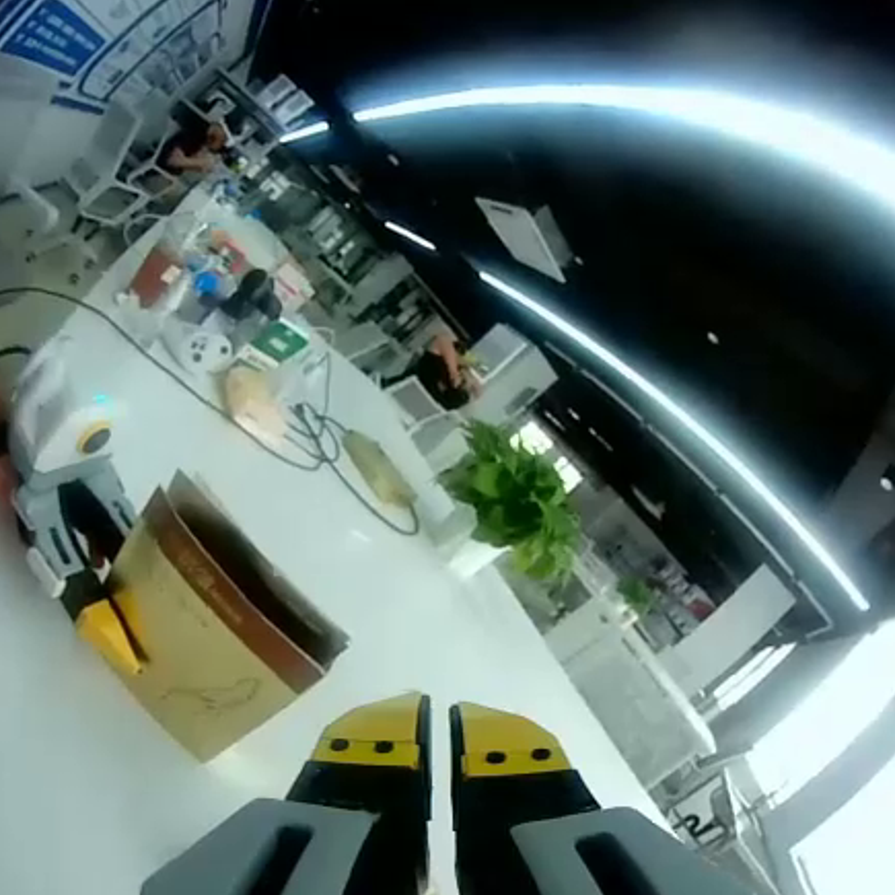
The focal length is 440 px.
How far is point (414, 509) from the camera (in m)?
1.03
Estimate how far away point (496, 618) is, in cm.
96.4
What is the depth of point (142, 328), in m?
0.49
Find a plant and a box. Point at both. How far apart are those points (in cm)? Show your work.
Plant: at (513, 488), depth ≈ 84.0 cm
Box: at (235, 642), depth ≈ 19.0 cm
Gap across the image ≈ 23.4 cm
Depth gap = 84.0 − 19.0 = 65.0 cm
Total distance = √(gap across the image² + depth gap²) = √(23.4² + 65.0²) = 69.1 cm
